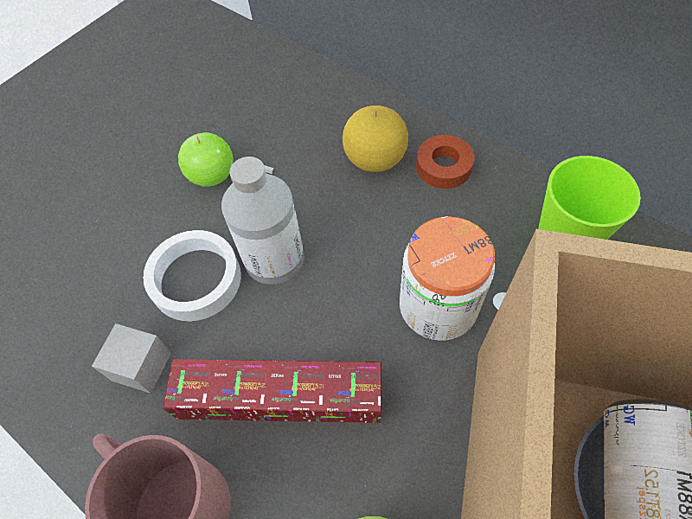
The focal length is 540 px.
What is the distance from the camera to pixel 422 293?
46.8 centimetres

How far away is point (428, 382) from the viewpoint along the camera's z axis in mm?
521

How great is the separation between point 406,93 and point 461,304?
2.010 feet

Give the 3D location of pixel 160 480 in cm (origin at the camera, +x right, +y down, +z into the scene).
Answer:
(-16.5, 19.6, 48.3)

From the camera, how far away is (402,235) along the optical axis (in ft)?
1.99

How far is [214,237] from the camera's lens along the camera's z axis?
58.6cm

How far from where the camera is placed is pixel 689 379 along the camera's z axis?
0.45 m

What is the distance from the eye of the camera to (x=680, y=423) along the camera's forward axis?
1.303 ft

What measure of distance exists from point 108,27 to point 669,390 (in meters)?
0.86

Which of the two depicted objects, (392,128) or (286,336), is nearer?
(286,336)

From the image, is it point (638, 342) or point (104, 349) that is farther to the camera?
point (104, 349)

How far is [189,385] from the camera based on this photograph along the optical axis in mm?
488

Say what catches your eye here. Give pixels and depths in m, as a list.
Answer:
- cup (589, 198): 0.567 m
- block (132, 358): 0.499 m
- jar (445, 277): 0.453 m

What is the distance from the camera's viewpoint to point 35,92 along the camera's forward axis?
2.456ft

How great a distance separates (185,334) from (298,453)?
6.67 inches

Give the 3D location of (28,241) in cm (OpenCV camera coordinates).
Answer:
(-36.3, -2.0, 62.3)

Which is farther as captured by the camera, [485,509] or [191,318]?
[191,318]

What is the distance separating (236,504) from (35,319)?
0.963 feet
